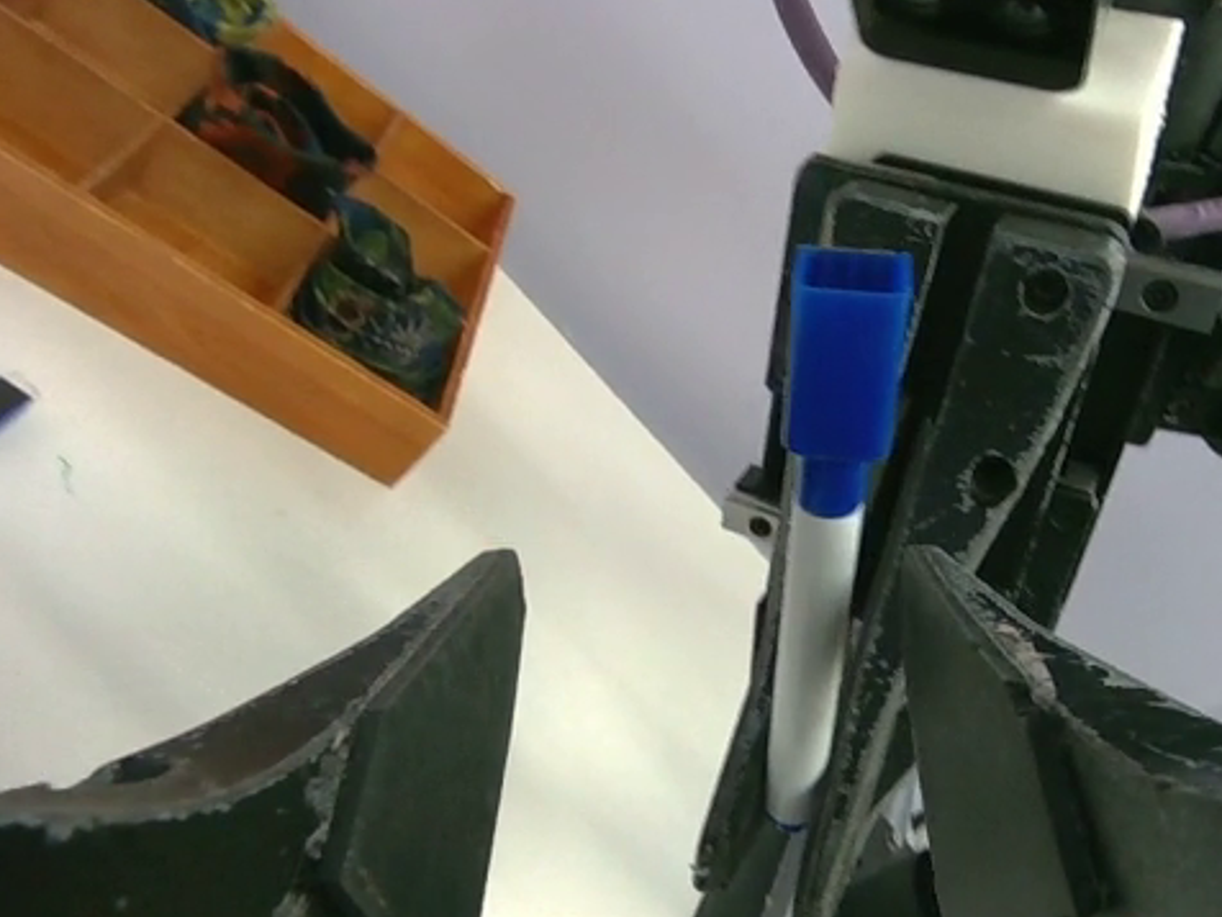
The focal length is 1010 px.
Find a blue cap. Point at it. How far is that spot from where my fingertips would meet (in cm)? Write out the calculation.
Where the fingertips would meet: at (708, 567), depth ≈ 14.9 cm
Blue cap: at (853, 296), depth ≈ 12.2 cm
Ahead = object depth − fingertip depth = 12.2 − 14.9 = -2.7 cm
Right of the fingertips ≈ 1.8 cm
Down from the fingertips ≈ -3.6 cm
Total distance = √(ahead² + right² + down²) = √((-2.7)² + 1.8² + (-3.6)²) = 4.8 cm
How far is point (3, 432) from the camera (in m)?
0.358
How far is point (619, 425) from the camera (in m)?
0.683
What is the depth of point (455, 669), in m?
0.105
